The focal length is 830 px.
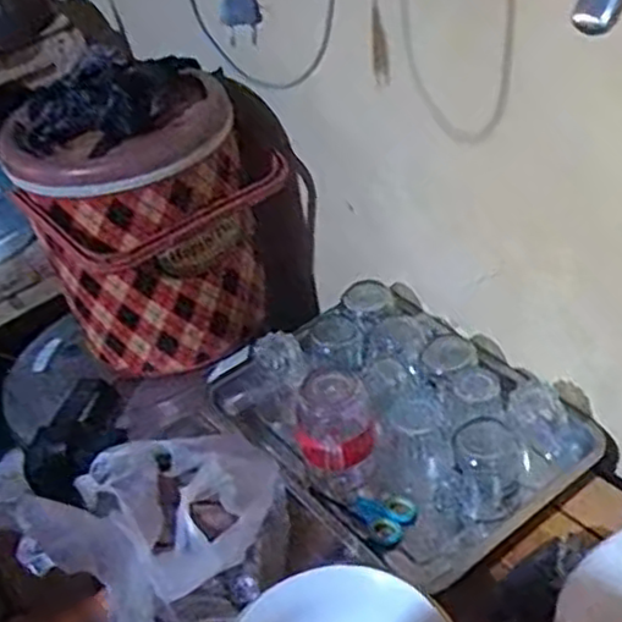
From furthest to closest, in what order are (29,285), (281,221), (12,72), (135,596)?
1. (29,285)
2. (12,72)
3. (281,221)
4. (135,596)

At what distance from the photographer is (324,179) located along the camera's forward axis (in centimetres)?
106.1

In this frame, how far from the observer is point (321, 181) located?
1065 mm

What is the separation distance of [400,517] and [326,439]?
11.1cm

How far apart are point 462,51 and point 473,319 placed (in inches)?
11.61

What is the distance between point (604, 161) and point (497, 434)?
0.918ft

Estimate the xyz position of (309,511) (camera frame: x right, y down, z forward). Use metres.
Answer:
(-0.001, 0.214, 0.871)

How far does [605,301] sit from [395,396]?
0.757 ft

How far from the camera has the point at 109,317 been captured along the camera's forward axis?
108.1 centimetres

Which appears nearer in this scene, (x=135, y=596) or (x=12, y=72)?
(x=135, y=596)

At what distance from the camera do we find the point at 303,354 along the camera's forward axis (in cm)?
96.2

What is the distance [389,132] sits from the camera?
102.0 centimetres

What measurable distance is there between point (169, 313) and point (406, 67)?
1.387 ft

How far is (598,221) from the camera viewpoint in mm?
730

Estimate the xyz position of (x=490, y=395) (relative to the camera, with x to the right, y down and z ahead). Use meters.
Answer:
(0.185, 0.086, 0.837)

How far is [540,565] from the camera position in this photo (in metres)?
0.720

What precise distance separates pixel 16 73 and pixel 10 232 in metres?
0.272

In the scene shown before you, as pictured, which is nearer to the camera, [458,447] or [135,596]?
[135,596]

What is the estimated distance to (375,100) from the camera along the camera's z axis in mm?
980

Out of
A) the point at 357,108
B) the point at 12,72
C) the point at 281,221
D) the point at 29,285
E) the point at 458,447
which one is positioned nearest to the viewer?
the point at 458,447

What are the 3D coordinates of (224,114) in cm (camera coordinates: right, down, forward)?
(-10.5, -23.9, 104.1)

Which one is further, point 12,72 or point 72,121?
point 12,72

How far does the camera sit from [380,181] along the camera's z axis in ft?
3.514
